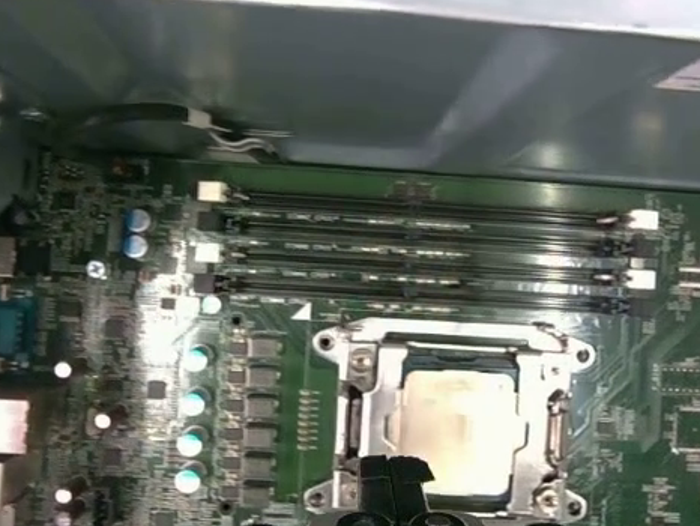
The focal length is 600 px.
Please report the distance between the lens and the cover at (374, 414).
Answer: about 0.208 m
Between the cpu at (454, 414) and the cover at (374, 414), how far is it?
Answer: about 0.028 m
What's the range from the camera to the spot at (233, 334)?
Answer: about 0.212 m
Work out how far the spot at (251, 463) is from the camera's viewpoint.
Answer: about 0.206 m
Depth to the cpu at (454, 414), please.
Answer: about 0.208 m
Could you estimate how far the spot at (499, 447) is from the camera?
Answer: about 0.209 m
